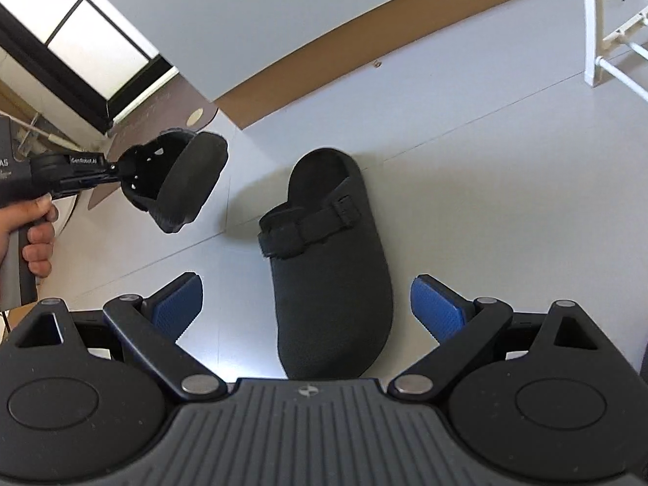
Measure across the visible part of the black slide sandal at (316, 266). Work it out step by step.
Physical span ≈ 11.1 cm
Endpoints: (272, 274), (383, 255)
Apparent span = √((383 − 272)² + (274 − 255)²) = 113 px
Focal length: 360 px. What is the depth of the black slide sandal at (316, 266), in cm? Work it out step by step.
Depth = focal length × physical span ÷ apparent span = 360 × 11.1 ÷ 113 = 35.4 cm
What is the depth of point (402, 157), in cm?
44.0
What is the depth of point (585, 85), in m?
0.334
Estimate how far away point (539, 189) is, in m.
0.318
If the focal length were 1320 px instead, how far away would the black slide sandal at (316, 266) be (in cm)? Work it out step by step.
Depth = focal length × physical span ÷ apparent span = 1320 × 11.1 ÷ 113 = 129.7 cm
